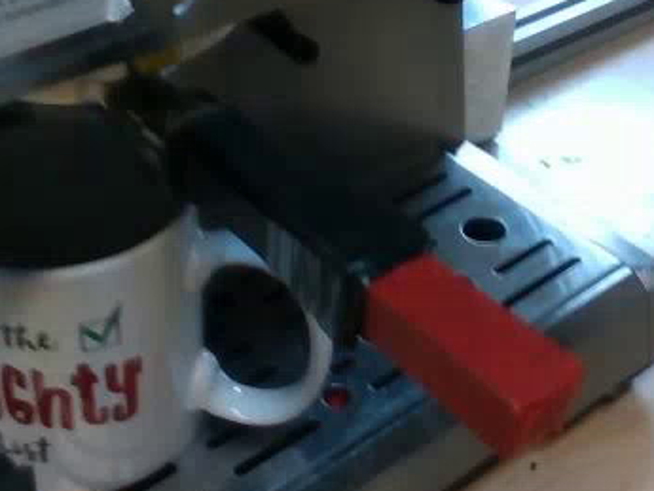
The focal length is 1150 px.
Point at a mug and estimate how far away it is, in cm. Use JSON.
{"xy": [67, 266], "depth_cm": 31.2}
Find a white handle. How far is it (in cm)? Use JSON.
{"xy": [222, 397], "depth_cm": 38.0}
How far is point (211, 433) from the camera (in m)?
0.393
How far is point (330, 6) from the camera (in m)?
0.439
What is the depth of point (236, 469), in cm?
38.2
